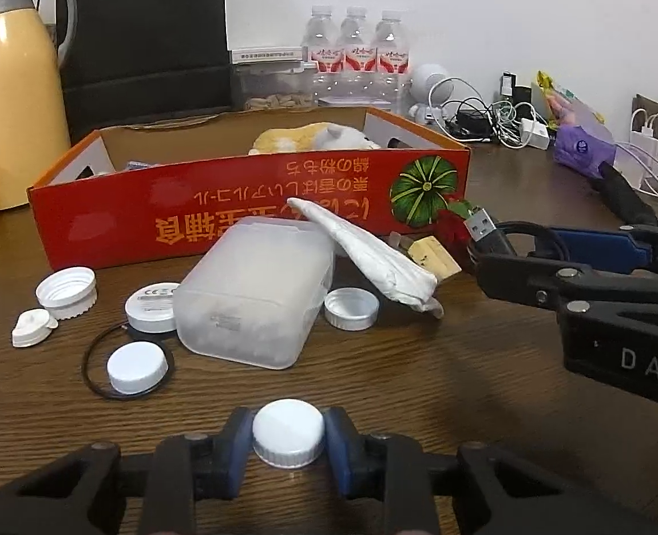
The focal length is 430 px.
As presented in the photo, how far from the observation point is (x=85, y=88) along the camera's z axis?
20.26 inches

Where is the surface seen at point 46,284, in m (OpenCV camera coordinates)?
(-0.182, 0.007, 0.233)

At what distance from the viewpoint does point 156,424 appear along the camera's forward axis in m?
0.164

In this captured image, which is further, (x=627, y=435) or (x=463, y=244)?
(x=463, y=244)

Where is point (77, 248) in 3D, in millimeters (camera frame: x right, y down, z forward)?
(-178, -18, 267)

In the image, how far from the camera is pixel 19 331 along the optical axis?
0.659 feet

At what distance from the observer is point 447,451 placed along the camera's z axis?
0.159 m

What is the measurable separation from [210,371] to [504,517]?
0.530 feet

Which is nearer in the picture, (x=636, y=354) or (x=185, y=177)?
(x=636, y=354)

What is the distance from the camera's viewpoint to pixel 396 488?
0.247 ft

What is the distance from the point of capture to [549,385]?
0.638 ft

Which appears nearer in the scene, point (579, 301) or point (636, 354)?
point (636, 354)

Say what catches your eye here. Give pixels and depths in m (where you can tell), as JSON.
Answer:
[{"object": "smooth flat white lid", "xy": [138, 369], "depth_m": 0.181}, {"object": "red box", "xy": [248, 206]}, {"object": "white cap", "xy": [288, 433], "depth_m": 0.144}]

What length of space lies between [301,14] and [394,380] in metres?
0.684

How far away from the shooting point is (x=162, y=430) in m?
0.161

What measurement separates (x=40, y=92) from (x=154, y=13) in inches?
8.18

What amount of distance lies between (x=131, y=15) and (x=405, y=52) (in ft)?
1.512

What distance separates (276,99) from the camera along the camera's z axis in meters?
0.596
